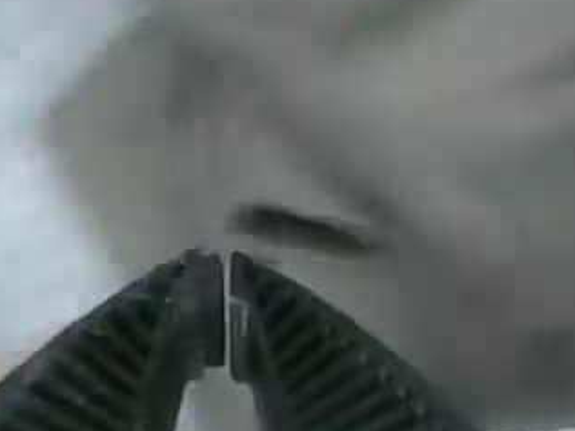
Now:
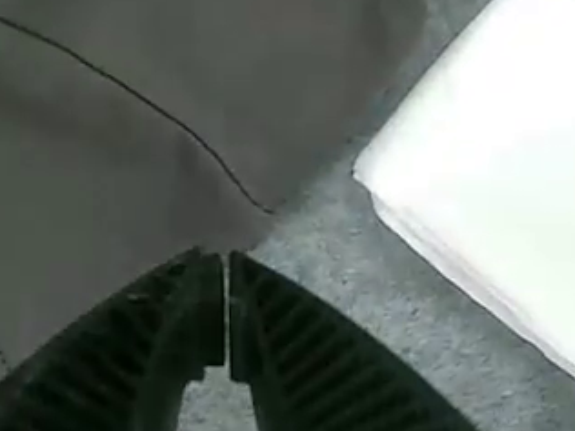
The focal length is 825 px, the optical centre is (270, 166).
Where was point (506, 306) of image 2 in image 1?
out of view
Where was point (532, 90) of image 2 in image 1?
out of view
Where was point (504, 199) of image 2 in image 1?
out of view
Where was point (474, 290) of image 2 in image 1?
out of view
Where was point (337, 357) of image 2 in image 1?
on the gripper
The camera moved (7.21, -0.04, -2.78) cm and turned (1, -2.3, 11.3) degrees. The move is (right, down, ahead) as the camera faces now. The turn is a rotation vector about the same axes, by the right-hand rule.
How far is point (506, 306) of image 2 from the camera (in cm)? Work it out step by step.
Same point in image 1: out of view, so can't triangulate
Depth by eye ≈ 20.8 cm
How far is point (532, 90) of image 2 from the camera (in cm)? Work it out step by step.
Same point in image 1: out of view, so can't triangulate
Depth by eye ≈ 19.8 cm
